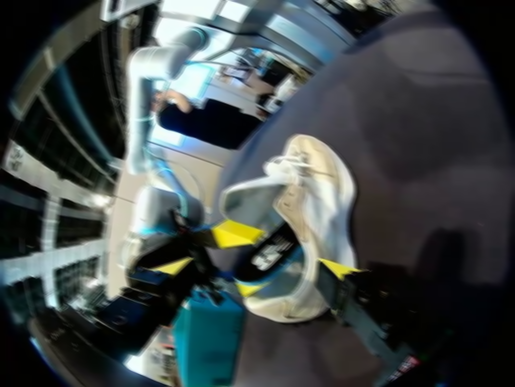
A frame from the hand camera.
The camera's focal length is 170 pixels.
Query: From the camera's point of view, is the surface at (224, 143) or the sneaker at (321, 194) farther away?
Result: surface at (224, 143)
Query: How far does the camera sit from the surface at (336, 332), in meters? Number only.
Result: 0.150
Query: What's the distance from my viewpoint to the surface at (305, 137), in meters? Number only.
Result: 0.248
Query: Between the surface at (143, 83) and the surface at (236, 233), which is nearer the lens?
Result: surface at (236, 233)
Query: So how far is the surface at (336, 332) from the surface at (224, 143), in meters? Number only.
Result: 1.369
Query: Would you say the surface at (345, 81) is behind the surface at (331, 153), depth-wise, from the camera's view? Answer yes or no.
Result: Yes.
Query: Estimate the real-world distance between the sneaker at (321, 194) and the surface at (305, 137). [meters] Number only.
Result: 0.110
